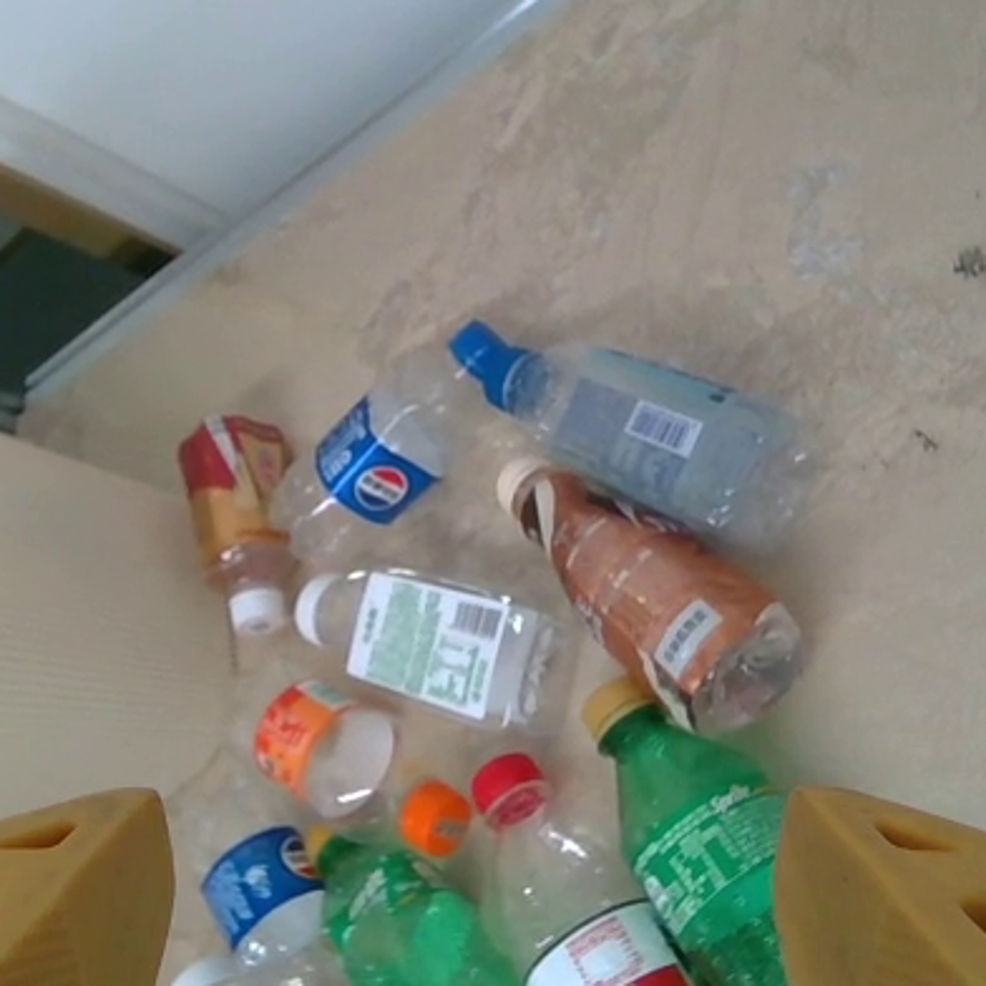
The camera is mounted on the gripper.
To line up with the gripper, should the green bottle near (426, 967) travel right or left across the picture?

Right

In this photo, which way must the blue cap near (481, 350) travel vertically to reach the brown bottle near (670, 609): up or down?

Down

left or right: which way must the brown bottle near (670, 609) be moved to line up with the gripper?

Left

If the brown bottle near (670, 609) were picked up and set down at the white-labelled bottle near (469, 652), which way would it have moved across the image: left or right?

Left

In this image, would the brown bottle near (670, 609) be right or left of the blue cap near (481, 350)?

Right

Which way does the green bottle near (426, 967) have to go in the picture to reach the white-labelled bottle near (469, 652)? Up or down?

Up

